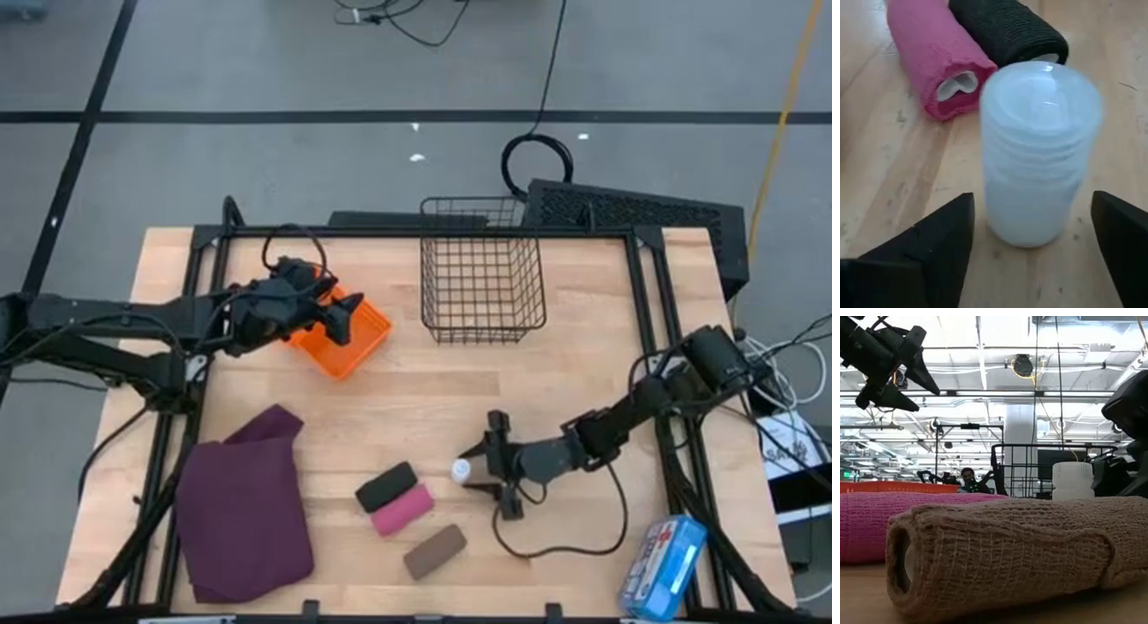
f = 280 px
In the gripper's frame of reference, is the small white bottle at [1039, 149] up or down from the jaws' axis, and how much? No need to be exact. Reply in plain English. On the wrist cam picture, the small white bottle at [1039, 149] is away from where the fingers aim, vertically, by 3 cm up.
What's the depth to the small white bottle at [1039, 149]? No need to be exact. Reply in plain English. The range from the camera to the small white bottle at [1039, 149] is 7 cm.
